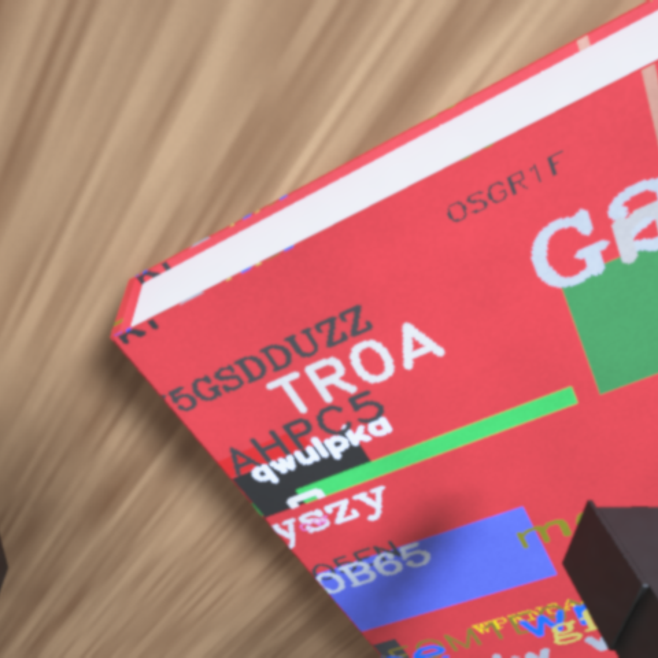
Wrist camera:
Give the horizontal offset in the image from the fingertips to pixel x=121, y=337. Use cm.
left 2.9
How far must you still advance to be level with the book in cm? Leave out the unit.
2.9
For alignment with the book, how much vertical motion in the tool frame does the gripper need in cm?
up 1.4
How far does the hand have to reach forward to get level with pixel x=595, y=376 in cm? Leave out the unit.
2.9
